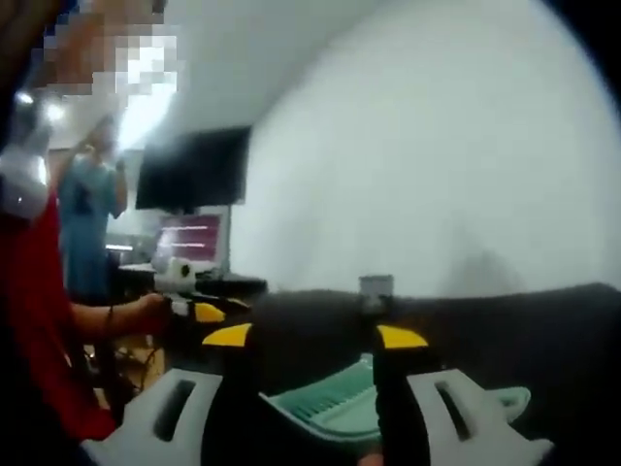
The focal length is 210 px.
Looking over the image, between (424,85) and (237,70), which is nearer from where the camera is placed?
(424,85)

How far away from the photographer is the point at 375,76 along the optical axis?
76.0cm

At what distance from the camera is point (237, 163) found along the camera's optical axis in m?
0.827

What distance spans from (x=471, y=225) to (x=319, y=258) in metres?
0.748

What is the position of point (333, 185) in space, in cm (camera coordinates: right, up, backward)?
(10.0, 23.3, -100.5)

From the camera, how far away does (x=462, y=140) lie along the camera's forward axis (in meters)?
0.480

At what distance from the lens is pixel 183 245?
797 mm

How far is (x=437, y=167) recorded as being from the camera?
57.0 cm

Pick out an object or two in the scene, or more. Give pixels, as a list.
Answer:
- dustpan [335,406]

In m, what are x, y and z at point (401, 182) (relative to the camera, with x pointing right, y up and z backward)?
(0.324, 0.186, -0.693)

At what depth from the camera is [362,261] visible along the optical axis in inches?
32.93

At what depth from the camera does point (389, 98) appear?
70.9 centimetres

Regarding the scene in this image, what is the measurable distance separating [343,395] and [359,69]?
1272mm

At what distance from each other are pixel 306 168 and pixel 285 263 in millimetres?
631

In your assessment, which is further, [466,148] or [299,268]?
[299,268]

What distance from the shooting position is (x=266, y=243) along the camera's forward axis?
5.361ft

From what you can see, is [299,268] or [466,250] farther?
[299,268]

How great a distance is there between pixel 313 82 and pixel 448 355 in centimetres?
160.2
